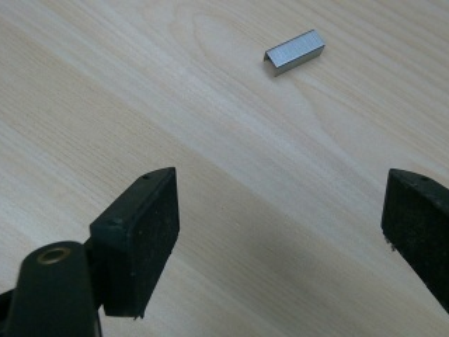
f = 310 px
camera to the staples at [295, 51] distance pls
About 6.8 in

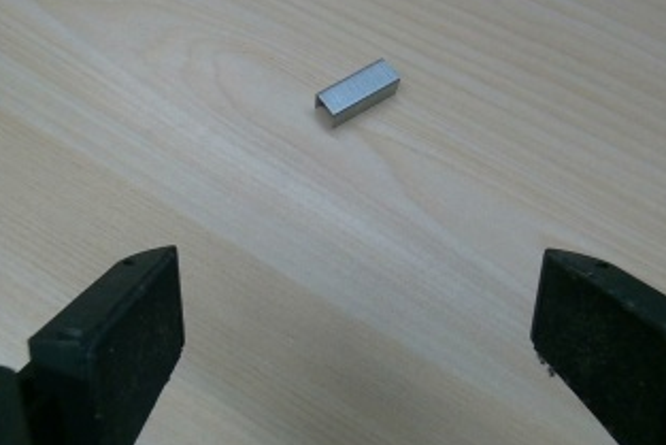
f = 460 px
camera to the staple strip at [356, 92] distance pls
About 7.3 in

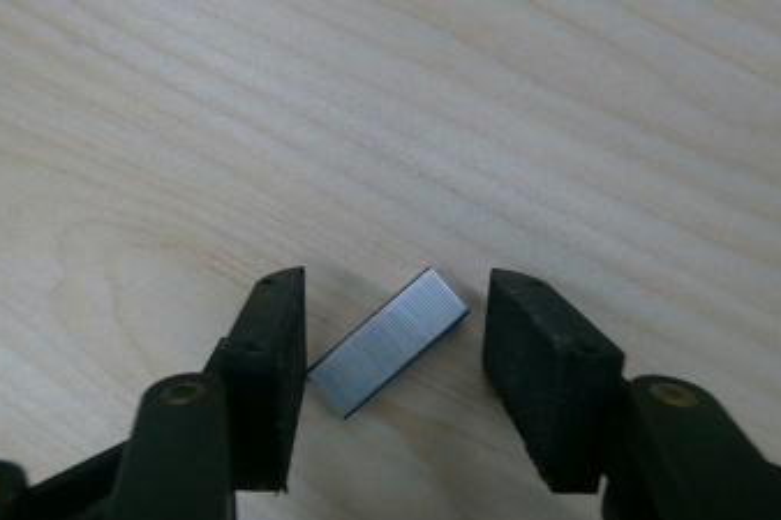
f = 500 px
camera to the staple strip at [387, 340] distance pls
About 4.0 in

